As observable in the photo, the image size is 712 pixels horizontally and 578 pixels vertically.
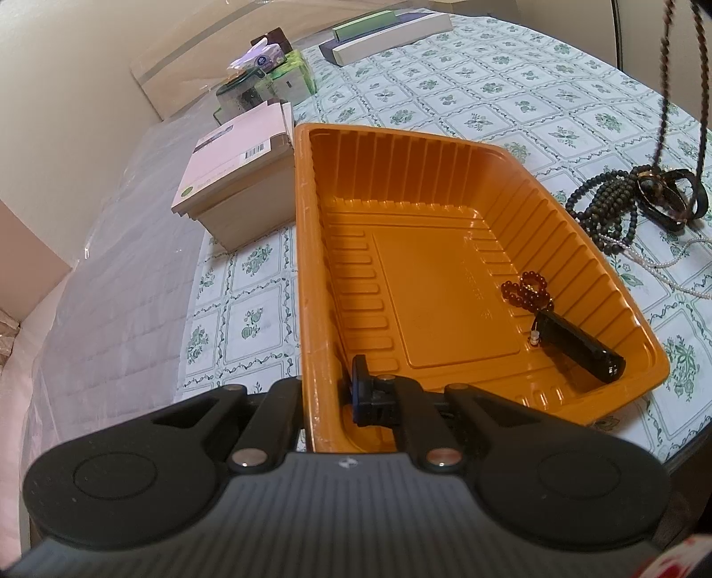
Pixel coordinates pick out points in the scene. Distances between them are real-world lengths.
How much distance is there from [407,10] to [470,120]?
4.299ft

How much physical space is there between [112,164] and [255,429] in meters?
1.59

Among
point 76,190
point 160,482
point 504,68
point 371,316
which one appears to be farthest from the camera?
point 76,190

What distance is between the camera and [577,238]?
201mm

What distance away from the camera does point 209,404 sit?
7.7 cm

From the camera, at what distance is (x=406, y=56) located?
675mm

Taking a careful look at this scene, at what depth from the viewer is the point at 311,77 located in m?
0.72

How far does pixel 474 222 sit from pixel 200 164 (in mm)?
376

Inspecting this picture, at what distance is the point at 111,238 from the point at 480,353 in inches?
37.35

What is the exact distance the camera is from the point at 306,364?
0.12m

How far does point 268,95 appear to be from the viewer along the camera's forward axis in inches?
22.81

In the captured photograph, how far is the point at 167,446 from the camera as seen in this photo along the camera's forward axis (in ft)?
0.19

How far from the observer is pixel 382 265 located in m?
0.25

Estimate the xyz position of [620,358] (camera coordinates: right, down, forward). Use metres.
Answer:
(0.161, 0.045, 0.142)

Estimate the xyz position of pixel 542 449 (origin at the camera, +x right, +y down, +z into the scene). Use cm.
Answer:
(4.2, 3.6, 5.5)

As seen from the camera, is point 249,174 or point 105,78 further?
point 105,78

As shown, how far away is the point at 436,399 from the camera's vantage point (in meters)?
0.09

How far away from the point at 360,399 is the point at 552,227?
0.722 feet

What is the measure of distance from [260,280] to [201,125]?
93.2cm

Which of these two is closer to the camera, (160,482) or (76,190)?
(160,482)

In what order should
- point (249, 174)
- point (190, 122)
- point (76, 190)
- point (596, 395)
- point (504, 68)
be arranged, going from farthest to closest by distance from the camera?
point (190, 122) → point (76, 190) → point (504, 68) → point (249, 174) → point (596, 395)

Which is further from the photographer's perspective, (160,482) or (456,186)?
(456,186)

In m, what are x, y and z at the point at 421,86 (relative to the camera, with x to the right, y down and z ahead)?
(0.141, -0.374, 0.540)
